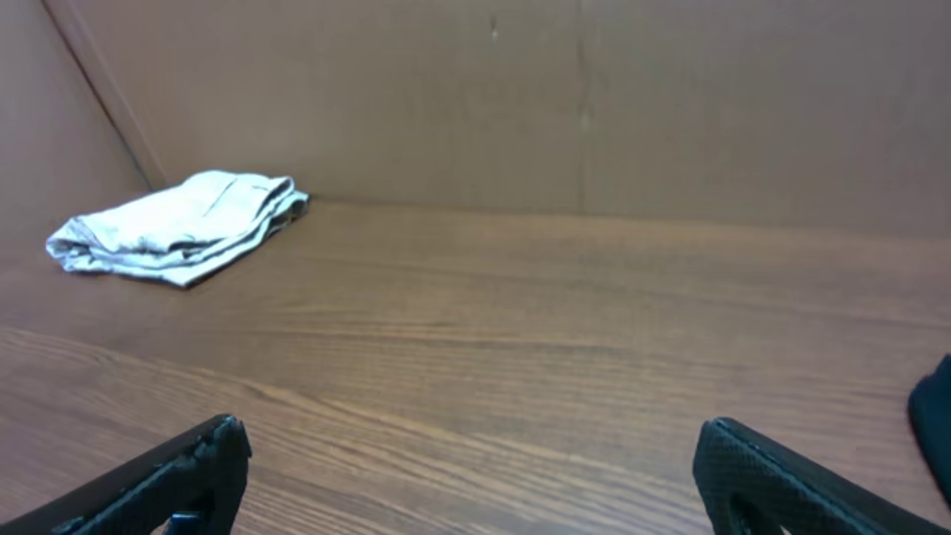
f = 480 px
Straight-line distance, gripper fingertips to the black garment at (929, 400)? Give it in mm. A rough figure will do.
Answer:
401
